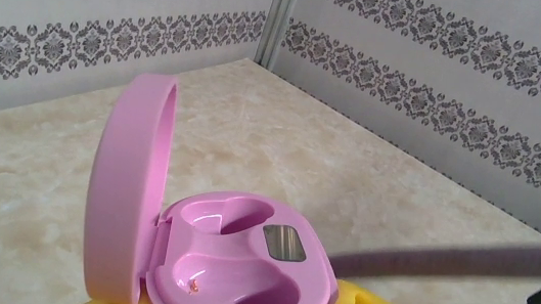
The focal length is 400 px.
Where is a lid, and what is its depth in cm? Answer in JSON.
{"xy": [127, 187], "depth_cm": 6.2}
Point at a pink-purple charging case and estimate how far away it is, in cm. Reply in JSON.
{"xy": [242, 271], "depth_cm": 8.8}
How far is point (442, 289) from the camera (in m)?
0.483
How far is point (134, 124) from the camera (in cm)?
6.8
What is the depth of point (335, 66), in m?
0.871
